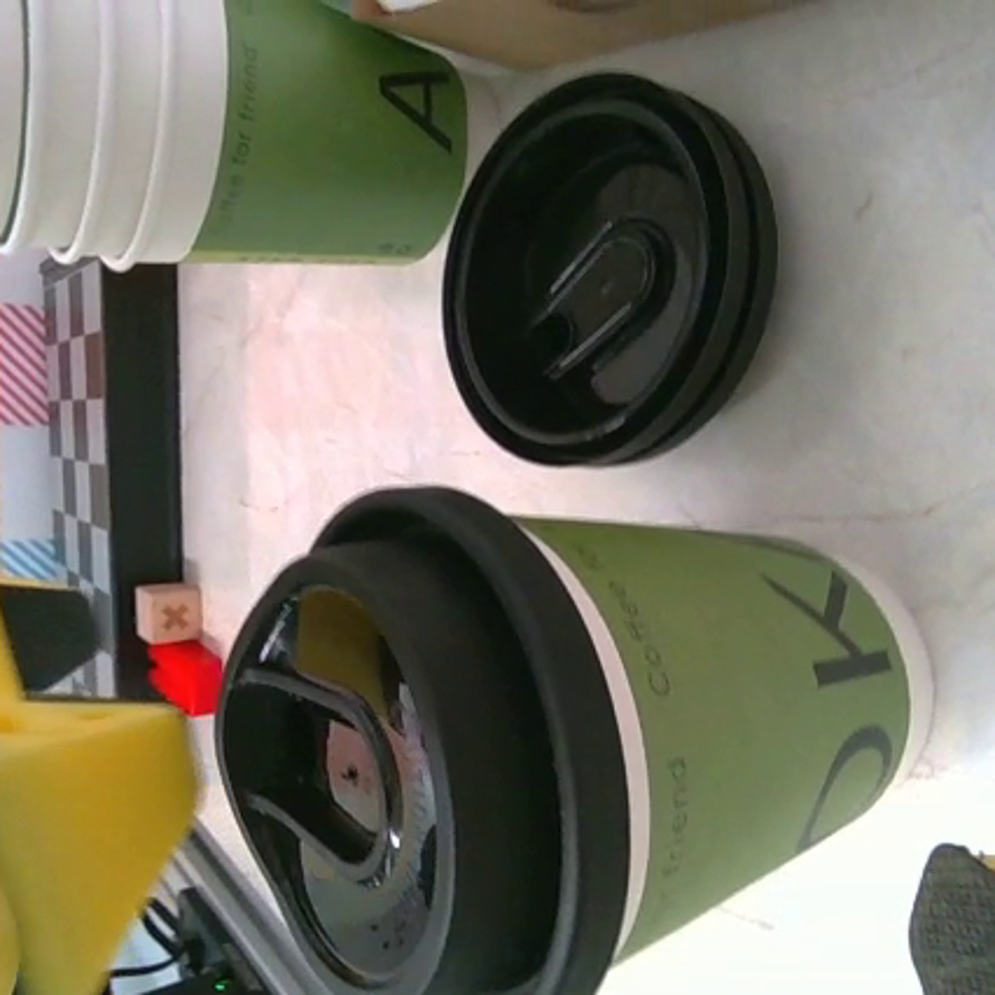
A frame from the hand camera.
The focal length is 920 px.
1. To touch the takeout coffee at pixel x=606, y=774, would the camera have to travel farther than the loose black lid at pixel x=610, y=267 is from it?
No.
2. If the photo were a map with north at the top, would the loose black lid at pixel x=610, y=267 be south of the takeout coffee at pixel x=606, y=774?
No.
